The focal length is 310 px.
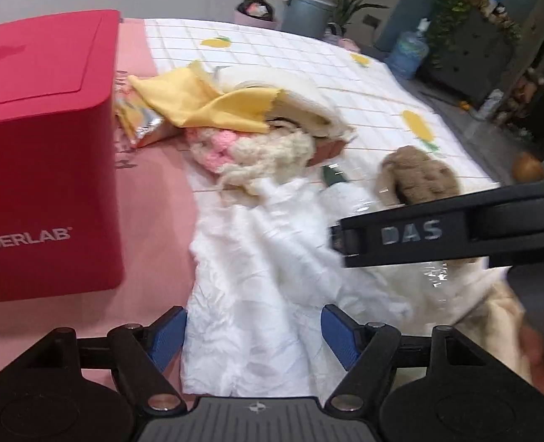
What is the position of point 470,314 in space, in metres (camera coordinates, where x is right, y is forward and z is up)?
(0.230, 0.297, -0.104)

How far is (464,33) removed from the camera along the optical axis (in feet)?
6.684

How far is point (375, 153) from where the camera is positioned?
0.360 m

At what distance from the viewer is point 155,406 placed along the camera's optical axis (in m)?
0.055

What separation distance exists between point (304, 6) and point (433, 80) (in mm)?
1729

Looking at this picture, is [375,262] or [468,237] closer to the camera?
[468,237]

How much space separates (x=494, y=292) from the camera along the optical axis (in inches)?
11.67

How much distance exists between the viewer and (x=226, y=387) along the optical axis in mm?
134

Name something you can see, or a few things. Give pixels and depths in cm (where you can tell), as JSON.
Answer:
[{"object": "white crumpled cloth", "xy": [255, 275]}, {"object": "yellow cloth", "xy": [209, 102]}, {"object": "shiny snack packet", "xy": [142, 122], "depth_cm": 23.7}, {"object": "red WONDERLAB box", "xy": [16, 154], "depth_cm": 7.5}]

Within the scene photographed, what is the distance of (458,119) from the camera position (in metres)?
2.189

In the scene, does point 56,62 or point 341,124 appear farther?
point 341,124

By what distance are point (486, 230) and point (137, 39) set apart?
0.468 meters

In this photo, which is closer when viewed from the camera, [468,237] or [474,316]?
[468,237]

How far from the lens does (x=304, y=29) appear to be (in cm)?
146.1

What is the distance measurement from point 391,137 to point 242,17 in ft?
3.810

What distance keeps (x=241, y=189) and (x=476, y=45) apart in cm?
323.6

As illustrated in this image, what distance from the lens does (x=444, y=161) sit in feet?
1.415

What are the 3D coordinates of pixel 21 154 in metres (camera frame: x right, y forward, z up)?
(-0.080, 0.076, 0.023)
